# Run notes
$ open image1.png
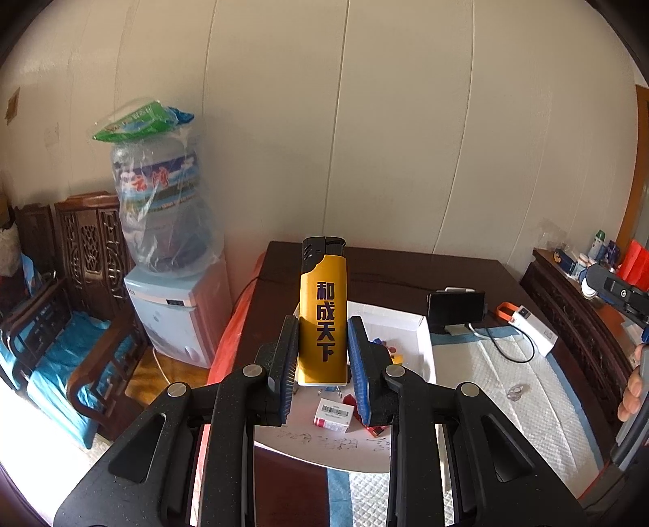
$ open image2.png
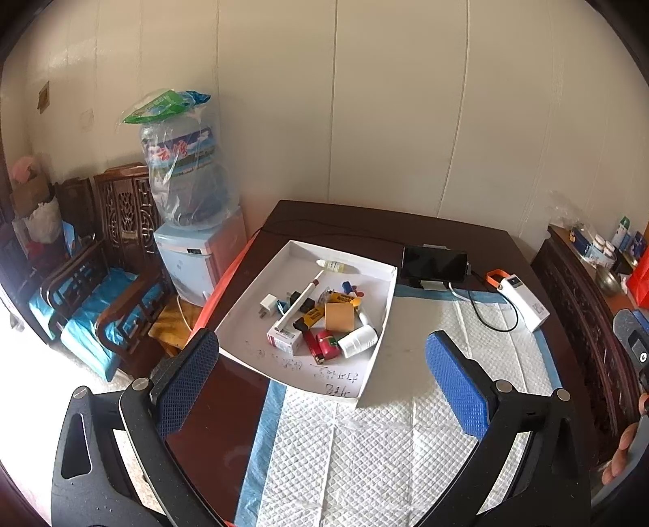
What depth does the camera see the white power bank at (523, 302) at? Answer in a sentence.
Looking through the camera, the white power bank at (523, 302) is about 42.4 cm away.
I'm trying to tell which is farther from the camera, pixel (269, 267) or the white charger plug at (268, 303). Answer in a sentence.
Measured from the camera, the farther of pixel (269, 267) and the white charger plug at (268, 303) is pixel (269, 267).
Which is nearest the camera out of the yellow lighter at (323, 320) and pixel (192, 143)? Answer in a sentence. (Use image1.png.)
Checking the yellow lighter at (323, 320) against pixel (192, 143), the one with less depth is the yellow lighter at (323, 320).
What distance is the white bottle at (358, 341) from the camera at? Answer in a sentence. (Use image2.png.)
The estimated depth of the white bottle at (358, 341) from the camera is 37.6 cm.
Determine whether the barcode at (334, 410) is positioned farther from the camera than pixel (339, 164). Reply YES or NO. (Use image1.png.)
NO.
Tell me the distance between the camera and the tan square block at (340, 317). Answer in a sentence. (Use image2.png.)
In camera coordinates, the tan square block at (340, 317) has a depth of 40.2 cm.
